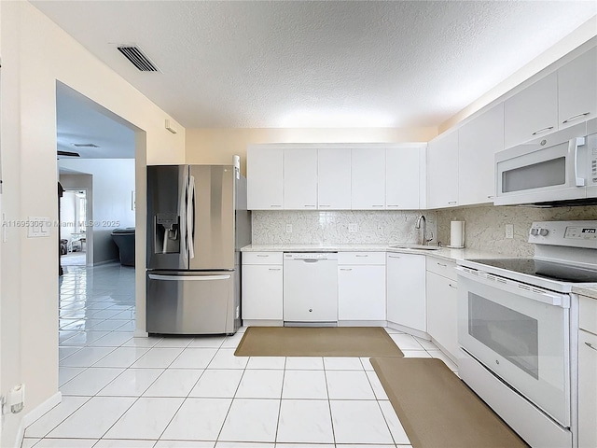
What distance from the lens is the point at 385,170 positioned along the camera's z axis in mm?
3701

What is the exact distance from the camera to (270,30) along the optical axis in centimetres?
203

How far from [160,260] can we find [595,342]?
320 cm

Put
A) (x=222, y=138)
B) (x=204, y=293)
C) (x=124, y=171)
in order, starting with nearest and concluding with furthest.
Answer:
1. (x=204, y=293)
2. (x=222, y=138)
3. (x=124, y=171)

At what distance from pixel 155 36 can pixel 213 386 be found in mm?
2518

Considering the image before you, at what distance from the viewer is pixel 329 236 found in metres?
4.05

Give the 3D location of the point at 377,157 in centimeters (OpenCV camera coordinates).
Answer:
(98, -83, 370)

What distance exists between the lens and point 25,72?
5.72 ft

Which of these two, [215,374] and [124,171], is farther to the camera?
[124,171]

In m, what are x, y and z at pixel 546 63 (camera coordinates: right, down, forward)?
(1.88, -1.21, 2.26)

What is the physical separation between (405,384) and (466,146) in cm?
212

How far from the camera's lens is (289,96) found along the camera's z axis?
3.07m

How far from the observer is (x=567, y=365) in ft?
4.36

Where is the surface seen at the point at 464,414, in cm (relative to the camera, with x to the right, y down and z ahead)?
(102, 118, 184)

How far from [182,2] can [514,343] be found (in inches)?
108

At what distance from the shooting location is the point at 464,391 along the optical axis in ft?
6.86

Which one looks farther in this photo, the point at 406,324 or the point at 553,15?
the point at 406,324

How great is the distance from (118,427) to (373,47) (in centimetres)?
301

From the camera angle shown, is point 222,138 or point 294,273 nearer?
point 294,273

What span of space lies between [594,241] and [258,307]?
2880 millimetres

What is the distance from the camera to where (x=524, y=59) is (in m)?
2.35

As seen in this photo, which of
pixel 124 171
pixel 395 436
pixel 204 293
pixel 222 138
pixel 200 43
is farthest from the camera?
pixel 124 171

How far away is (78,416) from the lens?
1834mm
